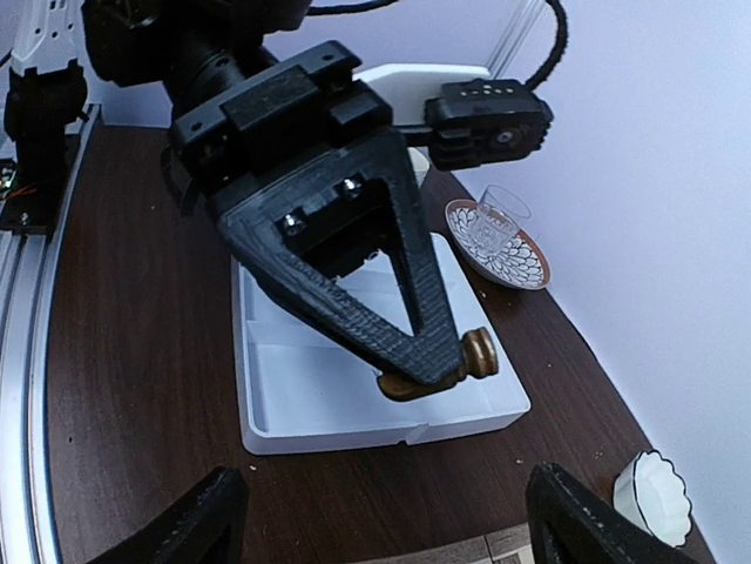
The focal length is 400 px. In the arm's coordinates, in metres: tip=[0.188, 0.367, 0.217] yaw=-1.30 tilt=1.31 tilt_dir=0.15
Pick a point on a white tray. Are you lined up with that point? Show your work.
White tray: pixel (309, 396)
Spot straight below the gripper: below the image
Gap right in the image ≈ 0.015 m
Gap up in the image ≈ 0.151 m
Image right, in the arm's axes = (cos(yaw), sin(yaw)) = (cos(-1.30), sin(-1.30)) = (0.267, -0.964)
Image up, in the arm's axes = (-sin(yaw), cos(yaw)) = (0.964, 0.267)
Move = gap right * image right + gap up * image up = 0.015 * (0.267, -0.964) + 0.151 * (0.964, 0.267) = (0.150, 0.026) m
Target = tip + move = (0.188, 0.367) + (0.150, 0.026) = (0.338, 0.393) m
Distance to move = sqrt(0.150^2 + 0.026^2) = 0.152 m
Lined up (within 0.02 m)? 0.152 >= 0.02, so no
